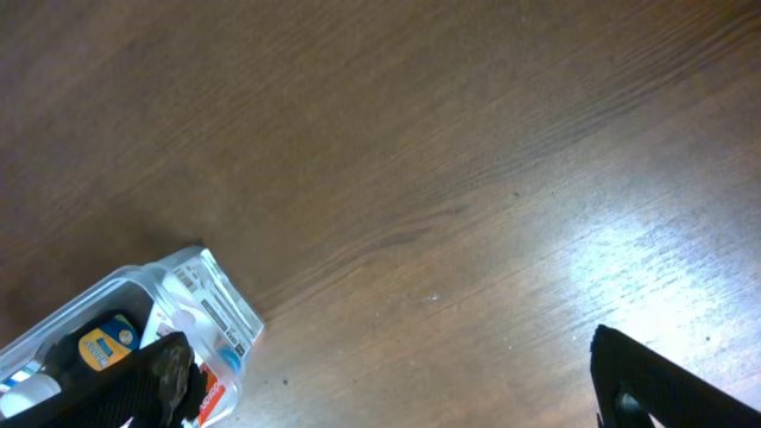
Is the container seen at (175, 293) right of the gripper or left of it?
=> left
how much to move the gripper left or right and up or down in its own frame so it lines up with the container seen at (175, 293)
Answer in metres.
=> left by 0.149 m, then down by 0.099 m
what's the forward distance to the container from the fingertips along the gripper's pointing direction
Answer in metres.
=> 0.159 m
